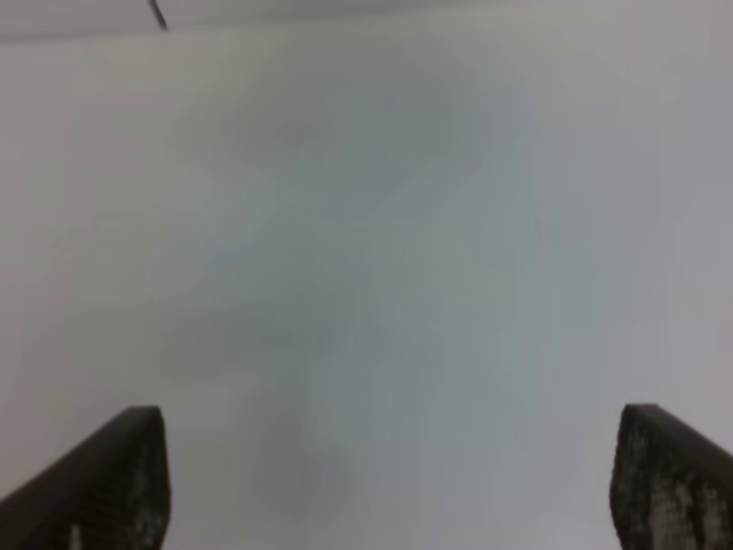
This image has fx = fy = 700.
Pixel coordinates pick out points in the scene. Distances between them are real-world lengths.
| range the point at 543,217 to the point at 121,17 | 0.286 m. |
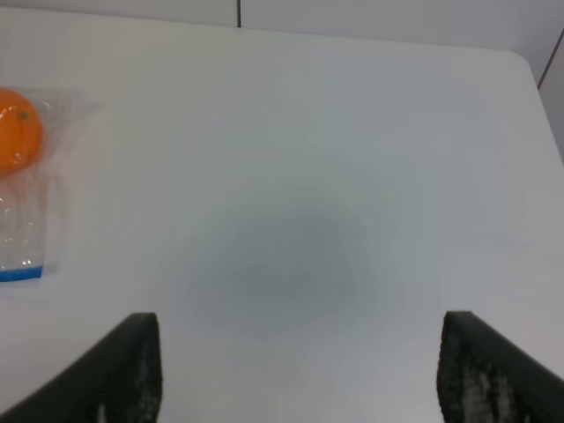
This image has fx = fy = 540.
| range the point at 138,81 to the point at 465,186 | 0.373 m. |
